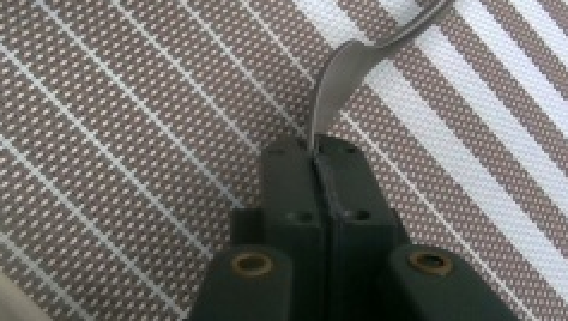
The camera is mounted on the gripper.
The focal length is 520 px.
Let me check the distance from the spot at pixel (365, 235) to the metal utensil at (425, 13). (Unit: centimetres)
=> 9.5 cm
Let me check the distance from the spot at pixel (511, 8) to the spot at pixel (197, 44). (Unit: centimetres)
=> 11.1 cm
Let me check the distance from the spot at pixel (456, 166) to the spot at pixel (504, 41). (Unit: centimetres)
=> 5.0 cm
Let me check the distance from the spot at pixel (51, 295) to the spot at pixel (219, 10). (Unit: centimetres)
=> 7.3 cm
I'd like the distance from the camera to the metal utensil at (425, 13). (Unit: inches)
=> 6.0 in
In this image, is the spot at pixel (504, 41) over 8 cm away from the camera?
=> yes
